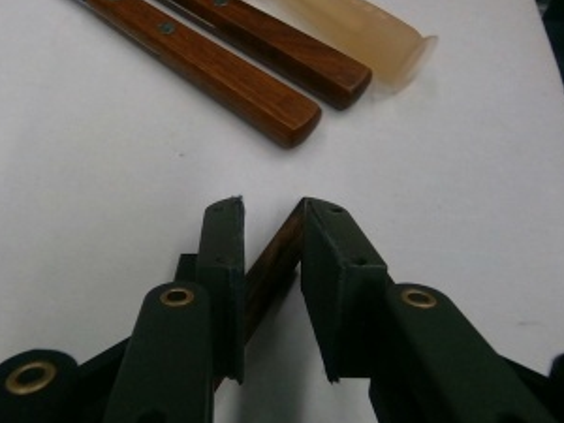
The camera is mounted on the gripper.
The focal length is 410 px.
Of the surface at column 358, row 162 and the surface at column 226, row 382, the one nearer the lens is the surface at column 226, row 382.
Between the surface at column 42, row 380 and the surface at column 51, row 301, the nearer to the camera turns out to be the surface at column 42, row 380.
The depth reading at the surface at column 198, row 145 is 13 centimeters.
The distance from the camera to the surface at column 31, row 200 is 11 centimeters.
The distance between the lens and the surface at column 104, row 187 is 12 centimeters.
